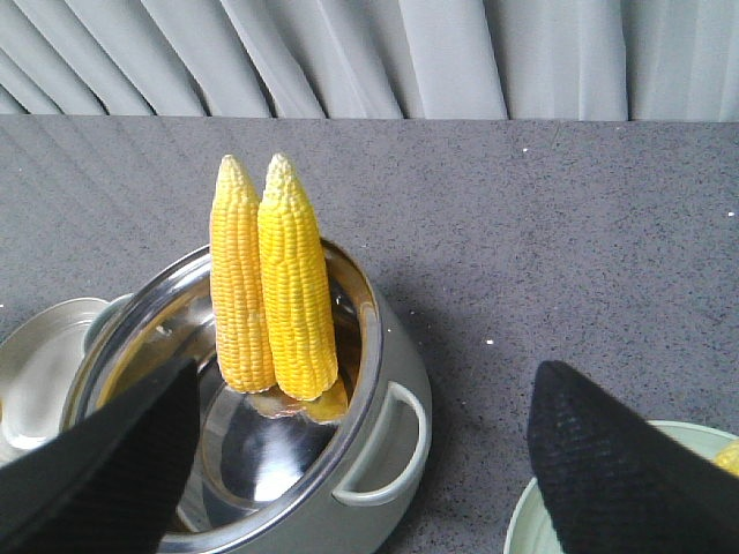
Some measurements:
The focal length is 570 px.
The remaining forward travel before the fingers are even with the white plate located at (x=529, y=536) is 6.7 inches.
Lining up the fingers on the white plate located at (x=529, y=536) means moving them 4.0 inches to the right and 8.7 inches down.
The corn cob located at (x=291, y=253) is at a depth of 14.7 inches.
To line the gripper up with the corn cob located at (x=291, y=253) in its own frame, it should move 1.9 inches to the left and 2.4 inches down.
